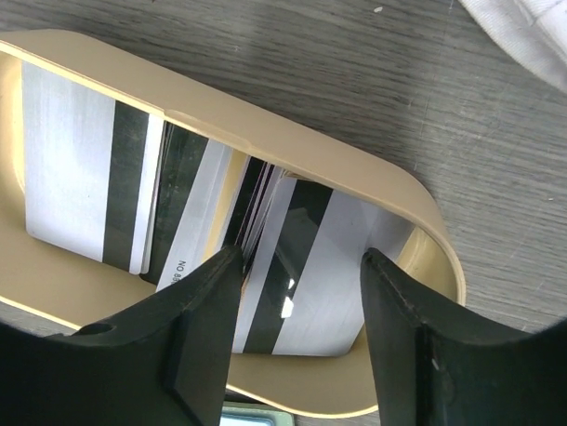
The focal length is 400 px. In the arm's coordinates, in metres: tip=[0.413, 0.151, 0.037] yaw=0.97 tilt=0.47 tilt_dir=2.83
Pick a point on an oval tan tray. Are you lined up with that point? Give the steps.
Oval tan tray: at (34, 276)
Spot straight below the gripper: (299, 256)
Gap right in the picture ≈ -0.109 m
Gap up in the picture ≈ -0.016 m
Picture right, in the arm's axes = (cos(yaw), sin(yaw)) = (cos(0.97), sin(0.97)) = (0.565, 0.825)
Picture up, in the arm's axes = (-sin(yaw), cos(yaw)) = (-0.825, 0.565)
Move = gap right · picture right + gap up · picture up = -0.109 · (0.565, 0.825) + (-0.016) · (-0.825, 0.565) = (-0.048, -0.099) m
Goal = tip + move = (0.413, 0.151) + (-0.048, -0.099) = (0.365, 0.052) m
Length of the move = √((-0.048)² + (-0.099)²) = 0.110 m
Lined up (within 0.02 m)? 0.110 ≥ 0.02, so no
